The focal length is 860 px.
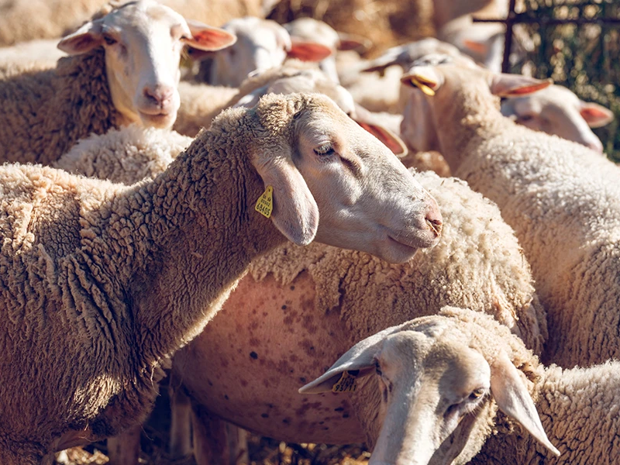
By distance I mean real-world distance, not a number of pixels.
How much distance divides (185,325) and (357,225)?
683mm

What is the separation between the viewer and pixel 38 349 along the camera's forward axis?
9.05 feet

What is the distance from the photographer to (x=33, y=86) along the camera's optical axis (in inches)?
186

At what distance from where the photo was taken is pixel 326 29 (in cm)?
863

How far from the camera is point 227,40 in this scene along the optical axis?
5.01 meters

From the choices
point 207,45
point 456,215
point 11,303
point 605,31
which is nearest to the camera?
point 11,303

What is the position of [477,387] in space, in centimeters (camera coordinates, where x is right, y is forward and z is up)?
(49, 248, -45)

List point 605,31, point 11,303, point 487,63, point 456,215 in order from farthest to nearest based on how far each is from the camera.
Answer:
point 487,63
point 605,31
point 456,215
point 11,303

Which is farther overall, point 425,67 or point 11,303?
point 425,67

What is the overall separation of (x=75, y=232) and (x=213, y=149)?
0.54 m

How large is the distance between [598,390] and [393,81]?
219 inches

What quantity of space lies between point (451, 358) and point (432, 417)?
0.18 meters

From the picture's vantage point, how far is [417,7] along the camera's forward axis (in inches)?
467

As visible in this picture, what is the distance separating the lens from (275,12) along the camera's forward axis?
10715 millimetres

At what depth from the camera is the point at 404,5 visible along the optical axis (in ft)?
39.0

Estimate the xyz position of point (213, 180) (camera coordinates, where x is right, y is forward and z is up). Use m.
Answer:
(-0.32, 2.90, 0.17)

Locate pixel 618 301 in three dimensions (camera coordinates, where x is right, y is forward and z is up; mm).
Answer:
(1201, 3308, -270)

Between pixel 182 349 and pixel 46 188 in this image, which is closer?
pixel 46 188

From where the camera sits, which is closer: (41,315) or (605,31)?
(41,315)

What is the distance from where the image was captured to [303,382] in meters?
3.44

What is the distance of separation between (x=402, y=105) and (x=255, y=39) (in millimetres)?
1214

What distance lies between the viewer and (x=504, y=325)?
9.95ft

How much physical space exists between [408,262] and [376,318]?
24 cm
